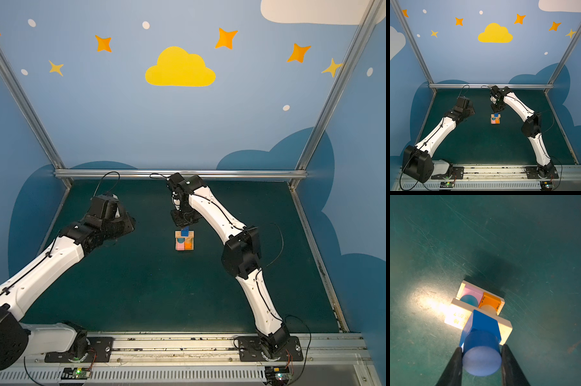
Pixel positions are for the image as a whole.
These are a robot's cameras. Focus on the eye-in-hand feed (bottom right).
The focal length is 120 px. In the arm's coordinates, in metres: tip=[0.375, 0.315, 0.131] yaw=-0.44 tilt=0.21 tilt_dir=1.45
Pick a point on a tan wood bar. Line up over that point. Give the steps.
Tan wood bar: pixel (454, 318)
Where the gripper would land: (477, 352)
Offset right in the picture ~ -0.026 m
Offset up in the picture ~ 0.006 m
Picture right, in the arm's axes = (cos(yaw), sin(yaw)) = (cos(-0.44), sin(-0.44)) = (0.905, -0.426)
Picture up, in the arm's axes = (-sin(yaw), cos(yaw)) = (0.426, 0.905)
Move = offset right * picture right + offset up * picture up = -0.026 * (0.905, -0.426) + 0.006 * (0.426, 0.905) = (-0.021, 0.017) m
New position = tip + move = (0.375, 0.315) + (-0.021, 0.017) = (0.354, 0.332) m
Length of the move = sqrt((-0.021)**2 + 0.017**2) = 0.027 m
Lined up before moving (within 0.02 m)? 0.027 >= 0.02, so no
